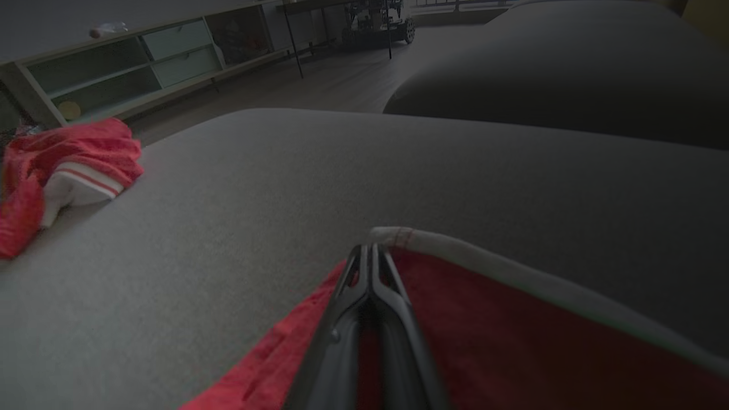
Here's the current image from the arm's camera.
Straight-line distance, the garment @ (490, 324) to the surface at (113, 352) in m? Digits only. 0.175
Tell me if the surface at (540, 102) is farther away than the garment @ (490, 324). yes
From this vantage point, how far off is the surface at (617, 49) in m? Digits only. 0.461
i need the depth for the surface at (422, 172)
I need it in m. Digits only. 0.207
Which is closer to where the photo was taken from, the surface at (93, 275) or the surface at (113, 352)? surface at (113, 352)
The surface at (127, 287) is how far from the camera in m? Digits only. 0.165
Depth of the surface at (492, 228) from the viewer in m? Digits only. 0.151
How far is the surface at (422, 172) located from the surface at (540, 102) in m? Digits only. 0.309
